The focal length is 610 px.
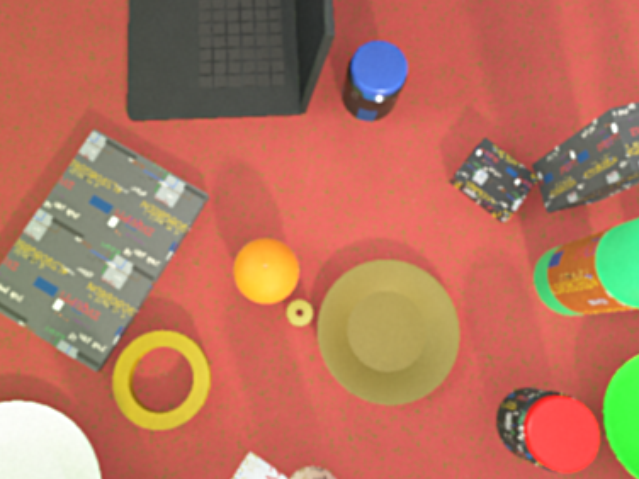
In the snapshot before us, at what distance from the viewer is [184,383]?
2.436 feet

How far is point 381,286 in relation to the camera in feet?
2.530

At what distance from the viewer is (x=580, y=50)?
33.53 inches

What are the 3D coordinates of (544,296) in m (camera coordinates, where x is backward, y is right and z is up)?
(-0.774, 0.277, -0.070)

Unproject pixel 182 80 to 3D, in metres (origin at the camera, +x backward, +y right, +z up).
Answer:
(-0.794, -0.181, 0.209)

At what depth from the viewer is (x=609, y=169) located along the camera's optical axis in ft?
2.135

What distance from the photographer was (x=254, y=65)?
80.3cm

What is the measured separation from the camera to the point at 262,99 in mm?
797

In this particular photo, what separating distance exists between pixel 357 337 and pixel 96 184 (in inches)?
14.84

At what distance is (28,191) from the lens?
0.768 meters

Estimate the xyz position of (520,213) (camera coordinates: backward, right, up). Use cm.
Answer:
(-80.6, 26.0, 3.5)

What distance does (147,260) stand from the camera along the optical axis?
74.5cm

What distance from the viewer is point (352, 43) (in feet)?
2.729
